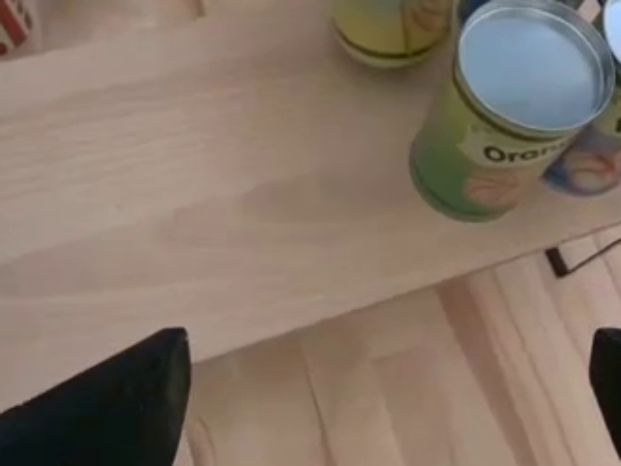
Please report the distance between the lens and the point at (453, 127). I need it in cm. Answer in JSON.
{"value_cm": 27.2}
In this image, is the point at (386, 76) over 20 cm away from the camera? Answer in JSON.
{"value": true}
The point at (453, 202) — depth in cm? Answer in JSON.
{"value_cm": 31.6}
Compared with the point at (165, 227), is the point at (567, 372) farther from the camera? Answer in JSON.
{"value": true}
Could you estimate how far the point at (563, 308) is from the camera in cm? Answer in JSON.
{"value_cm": 46.8}
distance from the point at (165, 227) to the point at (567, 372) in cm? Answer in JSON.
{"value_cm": 31.6}
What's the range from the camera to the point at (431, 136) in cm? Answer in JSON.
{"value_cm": 30.0}
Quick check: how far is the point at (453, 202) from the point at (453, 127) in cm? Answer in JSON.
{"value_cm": 5.5}
